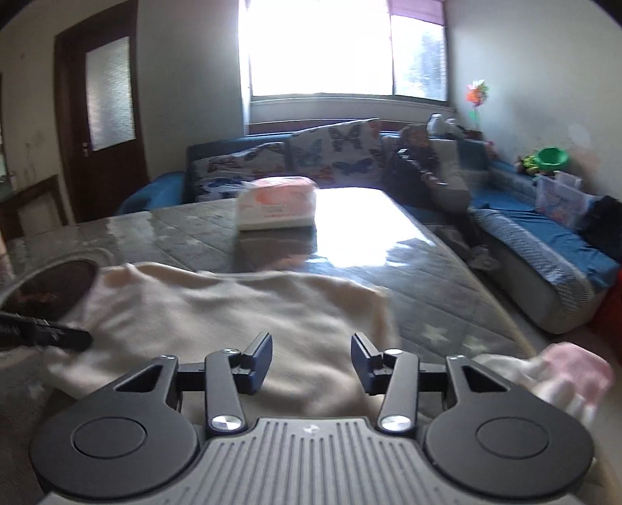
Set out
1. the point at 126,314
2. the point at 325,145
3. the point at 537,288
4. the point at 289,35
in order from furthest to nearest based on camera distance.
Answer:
1. the point at 289,35
2. the point at 325,145
3. the point at 537,288
4. the point at 126,314

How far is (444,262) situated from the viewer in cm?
31.5

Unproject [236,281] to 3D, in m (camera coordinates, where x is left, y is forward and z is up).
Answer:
(0.067, 0.255, -0.012)

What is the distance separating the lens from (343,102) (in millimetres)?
2334

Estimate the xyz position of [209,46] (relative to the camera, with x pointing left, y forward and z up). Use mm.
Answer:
(711, 1477, 1559)

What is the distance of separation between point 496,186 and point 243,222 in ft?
7.100

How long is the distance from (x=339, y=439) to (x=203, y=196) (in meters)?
1.699

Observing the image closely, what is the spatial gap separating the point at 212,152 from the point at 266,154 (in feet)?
1.250

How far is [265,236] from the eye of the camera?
401 mm

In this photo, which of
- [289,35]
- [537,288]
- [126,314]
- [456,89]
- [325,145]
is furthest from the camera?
[456,89]

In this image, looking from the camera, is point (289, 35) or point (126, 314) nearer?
point (126, 314)

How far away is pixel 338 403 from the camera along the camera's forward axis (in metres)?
0.143

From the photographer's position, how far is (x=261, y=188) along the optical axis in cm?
41.0

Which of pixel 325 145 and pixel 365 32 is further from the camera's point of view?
pixel 365 32

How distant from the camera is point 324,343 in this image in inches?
7.37

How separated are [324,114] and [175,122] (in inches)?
51.81

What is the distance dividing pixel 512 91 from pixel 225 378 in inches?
104.07

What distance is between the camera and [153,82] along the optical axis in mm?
1518

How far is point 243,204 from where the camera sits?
0.411m

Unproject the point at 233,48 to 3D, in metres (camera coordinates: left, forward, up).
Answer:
(0.541, 1.527, 1.539)

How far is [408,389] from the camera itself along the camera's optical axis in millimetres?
69

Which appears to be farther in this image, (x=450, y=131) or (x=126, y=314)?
(x=450, y=131)

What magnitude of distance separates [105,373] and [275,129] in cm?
219.6
